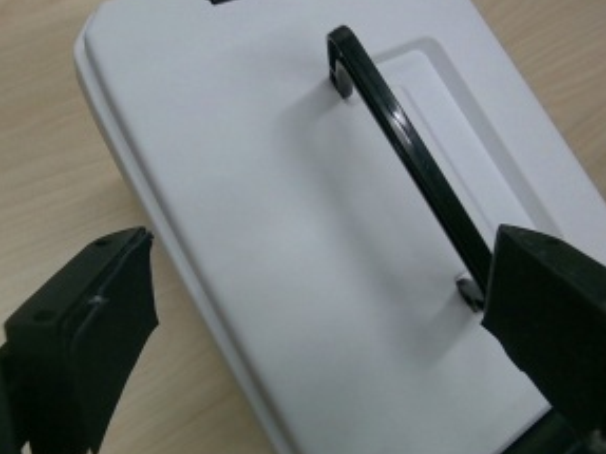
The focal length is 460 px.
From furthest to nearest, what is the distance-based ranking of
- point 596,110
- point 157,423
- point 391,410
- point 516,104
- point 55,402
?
point 596,110
point 157,423
point 516,104
point 391,410
point 55,402

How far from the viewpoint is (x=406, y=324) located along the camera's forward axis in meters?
0.170

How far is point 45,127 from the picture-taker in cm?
28.0

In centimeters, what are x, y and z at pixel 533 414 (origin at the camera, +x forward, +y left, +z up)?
(17.4, -8.5, -7.0)

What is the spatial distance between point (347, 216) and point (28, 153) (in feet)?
0.706

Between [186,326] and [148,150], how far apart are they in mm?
148

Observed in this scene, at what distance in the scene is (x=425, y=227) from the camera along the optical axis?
0.182m

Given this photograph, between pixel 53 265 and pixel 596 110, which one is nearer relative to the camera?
pixel 53 265

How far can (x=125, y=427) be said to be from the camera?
25.4 cm

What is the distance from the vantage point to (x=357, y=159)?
181mm

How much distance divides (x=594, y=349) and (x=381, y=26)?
0.544 feet

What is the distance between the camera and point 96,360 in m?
0.070

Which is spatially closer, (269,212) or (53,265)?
(269,212)

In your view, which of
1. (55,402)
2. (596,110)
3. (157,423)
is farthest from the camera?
(596,110)

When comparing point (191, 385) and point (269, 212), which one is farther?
point (191, 385)

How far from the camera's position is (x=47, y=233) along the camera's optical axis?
0.870ft

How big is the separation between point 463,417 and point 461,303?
0.133ft

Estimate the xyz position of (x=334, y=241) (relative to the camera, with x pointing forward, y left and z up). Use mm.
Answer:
(170, -11, -5)

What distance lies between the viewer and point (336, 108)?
183 mm

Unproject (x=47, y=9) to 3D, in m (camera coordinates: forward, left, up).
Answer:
(0.296, 0.172, 0.147)

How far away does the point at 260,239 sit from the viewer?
163 millimetres

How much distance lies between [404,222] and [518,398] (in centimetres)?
7.7

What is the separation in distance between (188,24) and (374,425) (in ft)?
0.532
